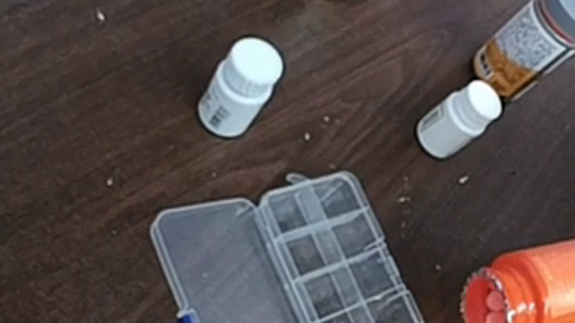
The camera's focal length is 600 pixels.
1. In actual dimensions, is the orange bottle near (543, 298) or the small white bottle near (241, 86) shorter in length?
The small white bottle.
2. In this wrist-camera shot, is the small white bottle near (241, 86) to the right or the left of the orange bottle near (543, 298)?
Left.
3. in the picture, is the orange bottle near (543, 298) down or up relative to the small white bottle near (241, 86)?
Down.
